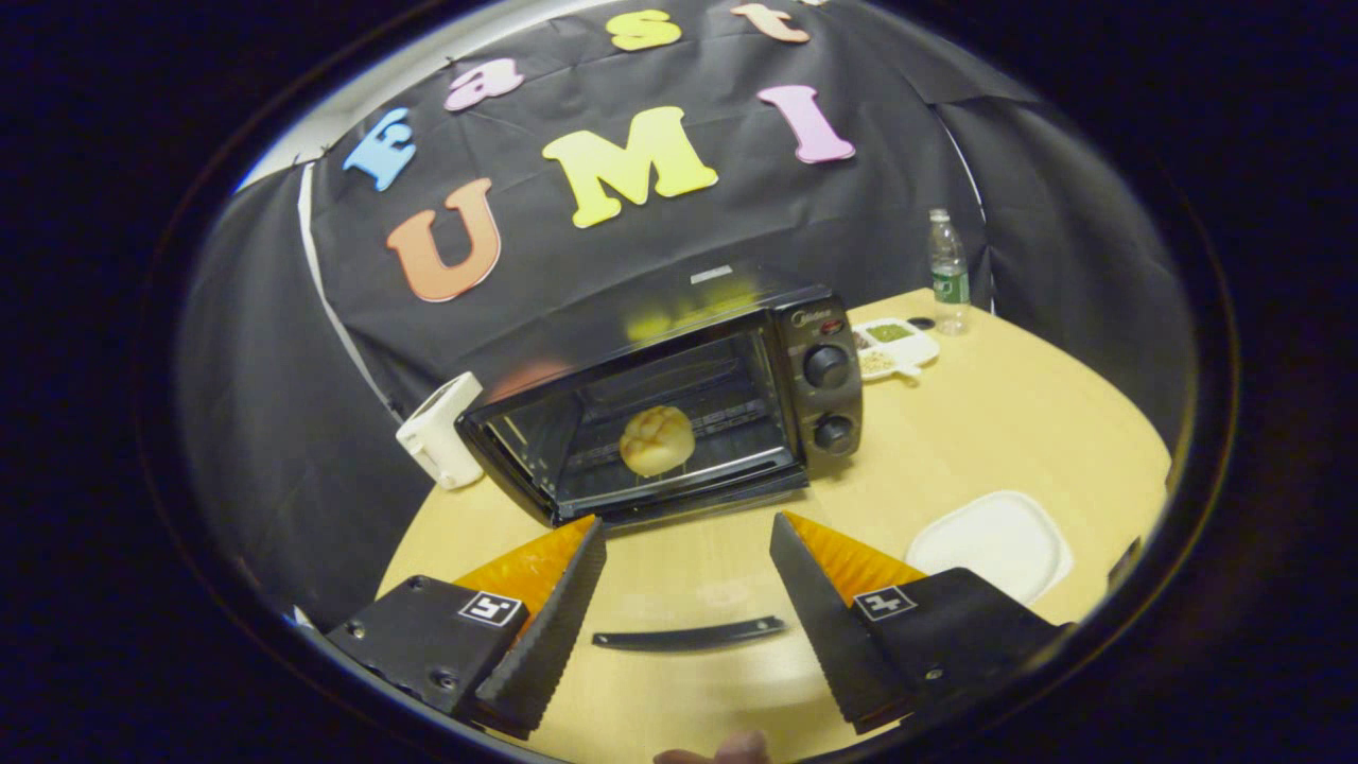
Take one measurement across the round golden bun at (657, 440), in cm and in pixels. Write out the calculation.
Actual size: about 8.5 cm
Edges: (622, 457), (690, 425)
Size in the image = sqrt((690 - 622)^2 + (457 - 425)^2) = 75 px
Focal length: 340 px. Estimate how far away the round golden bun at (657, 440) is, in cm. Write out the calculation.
Distance from the camera = focal length * actual size / size in the image = 340 * 8.5 / 75 = 38.5 cm
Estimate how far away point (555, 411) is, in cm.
39.3
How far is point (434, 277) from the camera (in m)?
0.61
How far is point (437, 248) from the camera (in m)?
0.59
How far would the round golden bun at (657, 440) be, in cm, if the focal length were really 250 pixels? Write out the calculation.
Distance from the camera = focal length * actual size / size in the image = 250 * 8.5 / 75 = 28.3 cm
